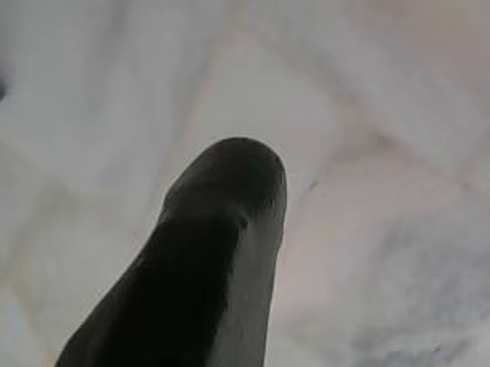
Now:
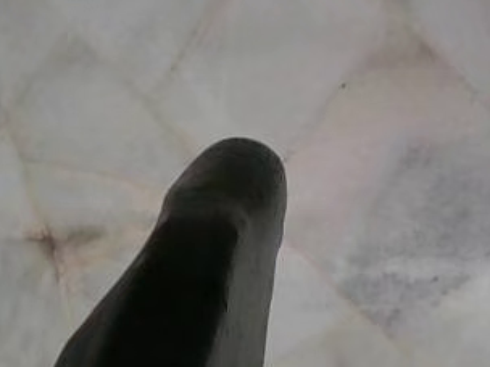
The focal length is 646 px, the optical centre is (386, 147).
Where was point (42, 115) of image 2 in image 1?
[39, 263]
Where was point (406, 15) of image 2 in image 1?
[359, 110]
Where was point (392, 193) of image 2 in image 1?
[380, 277]
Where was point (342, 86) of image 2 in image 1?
[313, 186]
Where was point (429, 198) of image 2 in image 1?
[416, 275]
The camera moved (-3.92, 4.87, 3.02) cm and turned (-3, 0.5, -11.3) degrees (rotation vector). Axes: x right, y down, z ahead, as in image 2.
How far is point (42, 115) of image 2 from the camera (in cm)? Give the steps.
Same point in image 1: (39, 263)
Lens distortion: too large to triangulate
Depth ≈ 67.9 cm
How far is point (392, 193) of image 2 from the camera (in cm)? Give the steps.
Same point in image 1: (380, 277)
Lens distortion: small
Corrected for the turn = (380, 277) rotated by (3, -0.5, 11.3) degrees = (353, 238)
Shift in y = 238 - 193 = 45 px
Pixels from centre = 238 - 147 = 91 px
Depth = (focal length · move down - pixels from centre · move ahead) / shift = (646 · 4.87 - 91 · 3.02) / 45 = (3146.02 - 274.82) / 45 = 2871.2 / 45 = 63.8 cm
